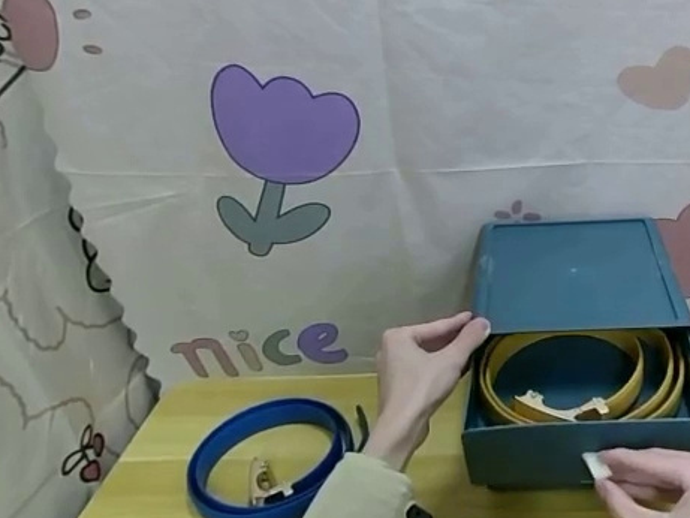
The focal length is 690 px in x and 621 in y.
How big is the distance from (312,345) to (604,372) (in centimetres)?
38.2

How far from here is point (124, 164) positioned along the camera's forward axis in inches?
30.06

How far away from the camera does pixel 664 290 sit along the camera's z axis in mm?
570

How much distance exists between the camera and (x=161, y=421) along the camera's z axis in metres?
0.873

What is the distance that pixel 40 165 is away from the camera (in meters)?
0.773

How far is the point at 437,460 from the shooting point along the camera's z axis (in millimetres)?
727

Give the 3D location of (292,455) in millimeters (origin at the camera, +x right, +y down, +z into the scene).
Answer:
(-50, 225, 771)

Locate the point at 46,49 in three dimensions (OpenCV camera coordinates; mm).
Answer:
(-259, -211, 702)

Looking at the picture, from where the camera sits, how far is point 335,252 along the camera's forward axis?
793 mm

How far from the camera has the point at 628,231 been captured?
2.181 ft

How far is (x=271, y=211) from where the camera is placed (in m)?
0.774

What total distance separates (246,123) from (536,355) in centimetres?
37.7

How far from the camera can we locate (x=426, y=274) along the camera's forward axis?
0.791 m

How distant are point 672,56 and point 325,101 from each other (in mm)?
340

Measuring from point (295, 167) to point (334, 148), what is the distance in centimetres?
4.8

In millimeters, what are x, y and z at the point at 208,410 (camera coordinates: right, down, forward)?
(-146, 188, 858)
